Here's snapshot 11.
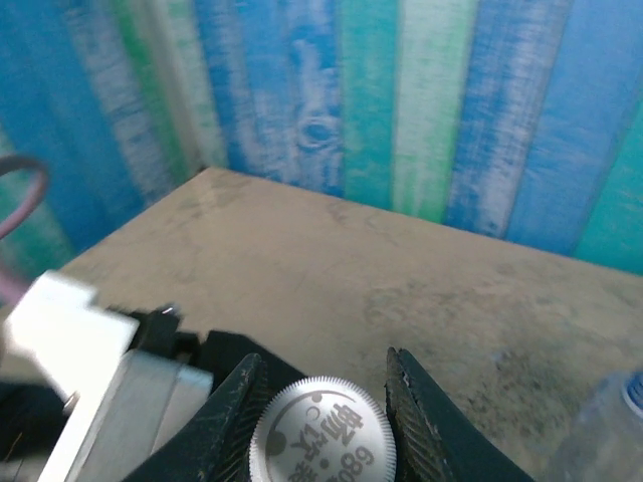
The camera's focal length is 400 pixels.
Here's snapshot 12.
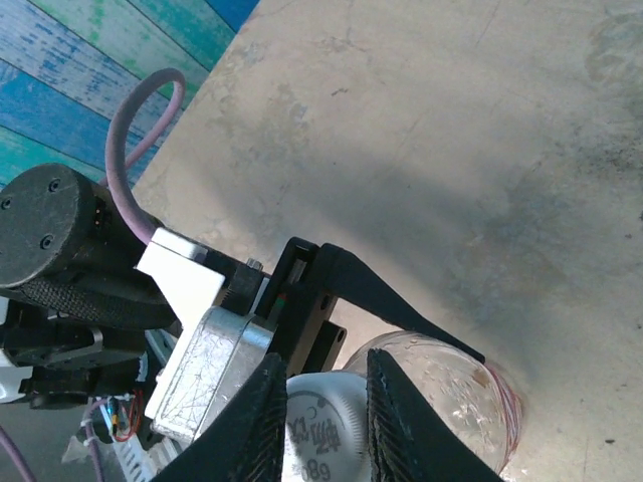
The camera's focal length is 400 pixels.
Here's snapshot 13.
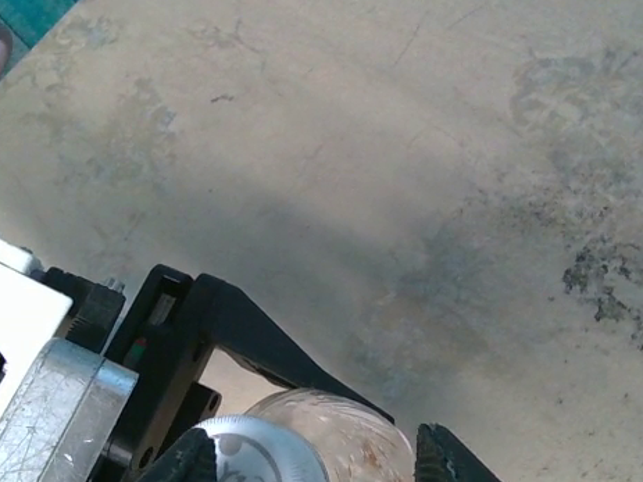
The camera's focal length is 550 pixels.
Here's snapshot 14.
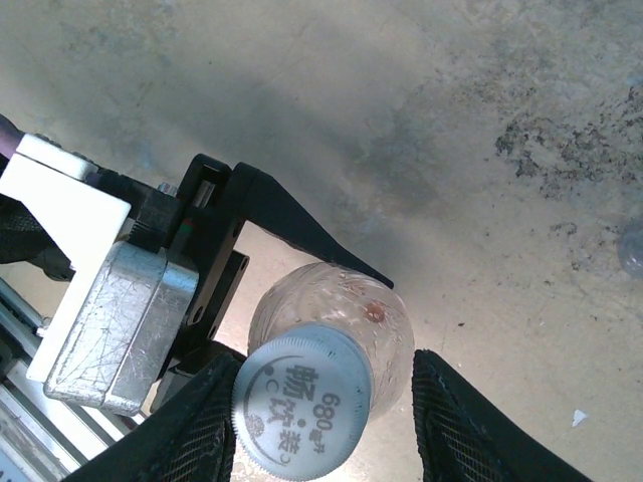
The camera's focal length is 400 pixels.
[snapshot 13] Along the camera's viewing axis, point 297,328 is 38.8 cm out.
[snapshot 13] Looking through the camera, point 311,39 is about 50.2 cm away.
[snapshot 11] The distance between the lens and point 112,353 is 10.2 cm.
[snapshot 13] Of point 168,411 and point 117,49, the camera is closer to point 168,411.
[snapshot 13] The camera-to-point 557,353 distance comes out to 33.9 cm.
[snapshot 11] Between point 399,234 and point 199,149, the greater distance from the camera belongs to point 199,149.
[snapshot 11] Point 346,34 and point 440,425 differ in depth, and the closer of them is point 440,425.
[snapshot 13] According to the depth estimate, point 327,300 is 39.2 cm from the camera.
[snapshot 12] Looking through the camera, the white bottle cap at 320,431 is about 9.5 cm away.
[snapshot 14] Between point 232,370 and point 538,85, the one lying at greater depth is point 538,85.
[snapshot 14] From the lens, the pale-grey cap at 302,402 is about 8.4 cm away.
